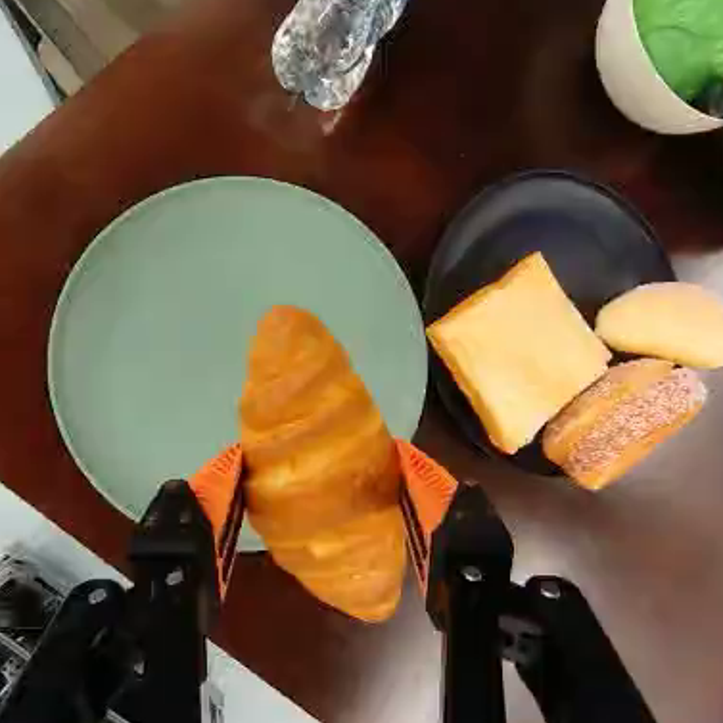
If you're looking at the croissant in the image and want to look at the bun next, which way do you shift your gaze, right or left?
Right

Suppose a detector swapped the horizontal pixel positions of the bun and the croissant, with x growing rightward. Would the x-value it gives the bun be too large or too small?
Too small

Would the dark plate at (603, 250) be left of centre in a horizontally flipped copy of this image?
Yes

